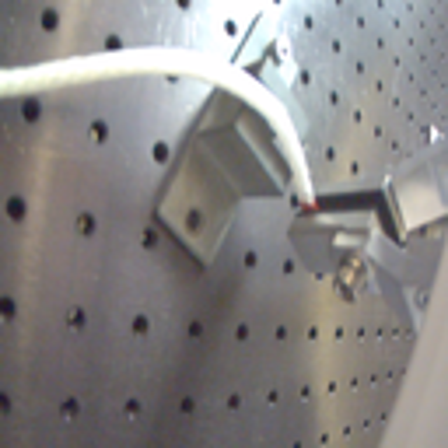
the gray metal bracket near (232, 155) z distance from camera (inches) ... 5.3
